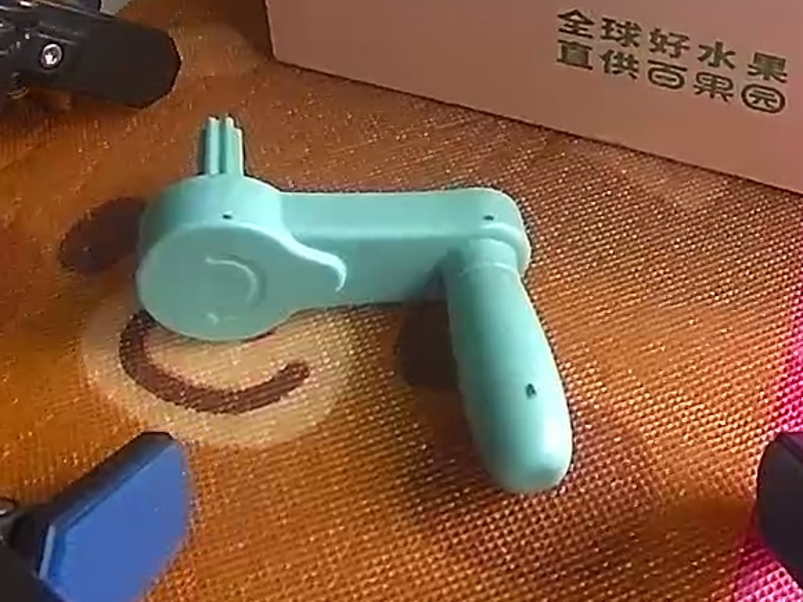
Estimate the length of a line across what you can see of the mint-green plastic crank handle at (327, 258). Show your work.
Real size ≈ 7.0 cm
Endpoints: (170, 184), (556, 366)
Apparent size = √((556 - 170)² + (366 - 184)²) = 427 px
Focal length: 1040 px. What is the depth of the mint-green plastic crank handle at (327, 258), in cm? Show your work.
Distance = focal length · real size / apparent size = 1040 · 7.0 / 427 = 17.0 cm
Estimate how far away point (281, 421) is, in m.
0.168
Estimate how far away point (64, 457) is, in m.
0.161
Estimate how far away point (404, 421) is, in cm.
16.9
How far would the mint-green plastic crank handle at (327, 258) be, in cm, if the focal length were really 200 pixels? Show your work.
Distance = focal length · real size / apparent size = 200 · 7.0 / 427 = 3.3 cm
